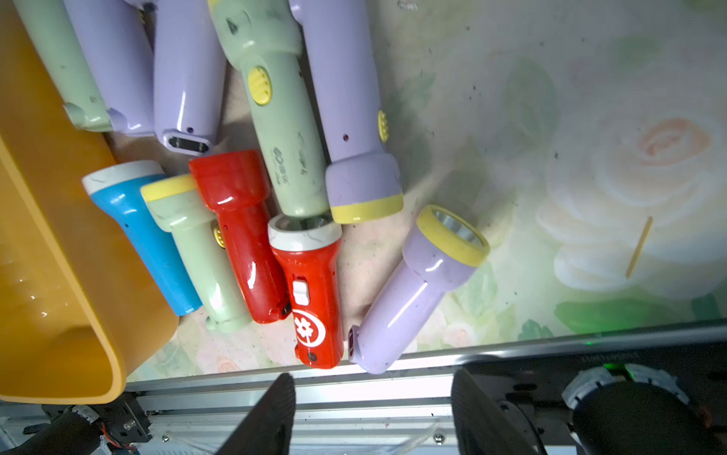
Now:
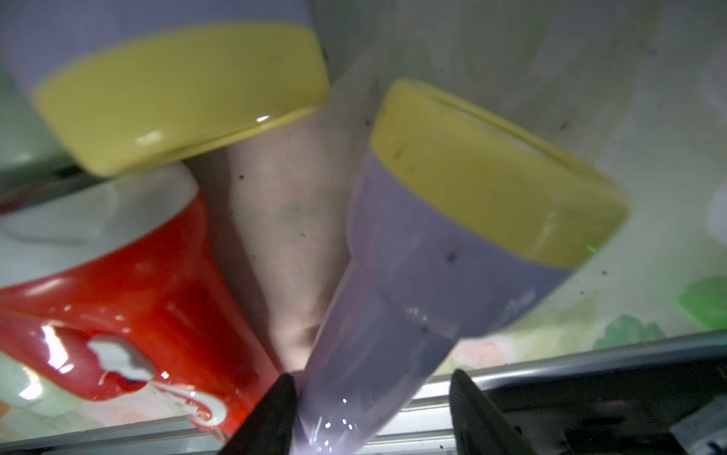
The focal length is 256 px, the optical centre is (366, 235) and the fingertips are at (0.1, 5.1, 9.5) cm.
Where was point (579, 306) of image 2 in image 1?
[507, 312]
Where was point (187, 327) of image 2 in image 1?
[324, 286]
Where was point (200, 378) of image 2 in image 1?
[322, 312]
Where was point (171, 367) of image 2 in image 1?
[314, 302]
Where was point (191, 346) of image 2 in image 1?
[323, 295]
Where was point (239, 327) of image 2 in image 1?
[337, 295]
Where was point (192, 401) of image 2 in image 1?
[313, 325]
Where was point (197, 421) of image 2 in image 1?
[305, 343]
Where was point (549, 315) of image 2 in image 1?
[492, 315]
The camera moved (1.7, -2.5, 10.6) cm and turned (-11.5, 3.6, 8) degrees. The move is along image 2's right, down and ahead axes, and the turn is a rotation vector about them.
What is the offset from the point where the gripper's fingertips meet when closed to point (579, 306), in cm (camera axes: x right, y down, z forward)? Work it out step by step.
In image 1: (507, 312)
Lens distortion: small
Without the rotation = (507, 312) rotated by (11.5, -3.6, -8) degrees = (488, 239)
Shift in x = 488 - 579 = -91 px
Pixels from centre = 488 - 366 = 122 px
Depth = (focal length * move right - pixels from centre * move ahead) / shift = (256 * 1.7 - 122 * 10.6) / (-91) = (435.2 - 1293.2) / (-91) = -858 / (-91) = 9.4 cm
Right of the camera ~ 7.8 cm
Down from the camera ~ 2.4 cm
Offset = (right, down, depth) - fingertips = (7.8, 2.4, 9.4) - (0.1, 5.1, 9.5) = (7.7, -2.7, -0.1) cm
Between the fingers? no
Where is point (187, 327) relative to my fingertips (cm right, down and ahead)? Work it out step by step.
In image 1: (324, 286)
Lens distortion: small
Without the rotation = (324, 286) rotated by (11.5, -3.6, -8) degrees = (312, 241)
Shift in x = 312 - 187 = 125 px
Pixels from centre = 312 - 366 = -54 px
Depth = (focal length * move right - pixels from centre * move ahead) / shift = (256 * 1.7 - (-54) * 10.6) / 125 = (435.2 - (-572.4)) / 125 = 1007.6 / 125 = 8.1 cm
Right of the camera ~ -5.7 cm
Down from the camera ~ 2.7 cm
Offset = (right, down, depth) - fingertips = (-5.7, 2.7, 8.1) - (0.1, 5.1, 9.5) = (-5.8, -2.4, -1.4) cm
Between the fingers? no
